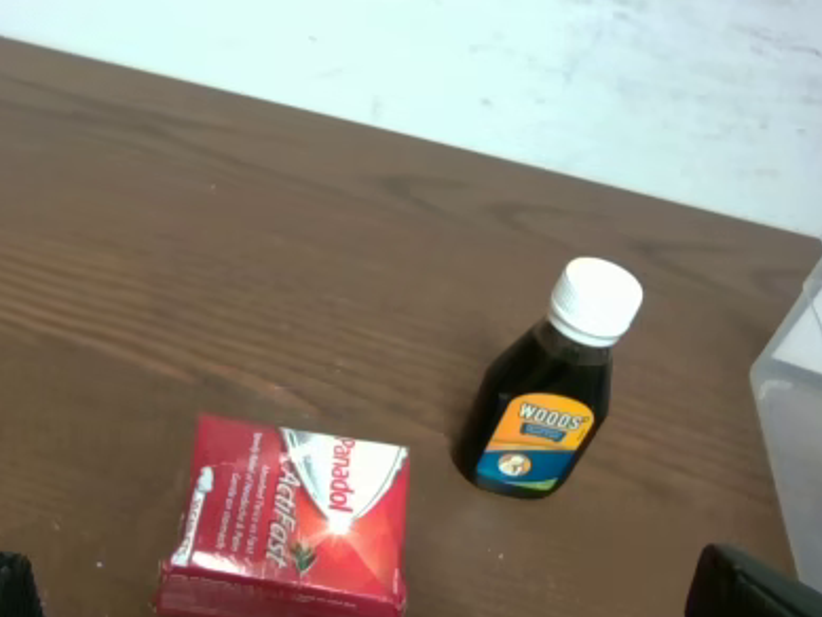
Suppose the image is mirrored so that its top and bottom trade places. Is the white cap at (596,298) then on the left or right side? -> Right
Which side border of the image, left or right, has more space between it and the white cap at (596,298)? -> Left
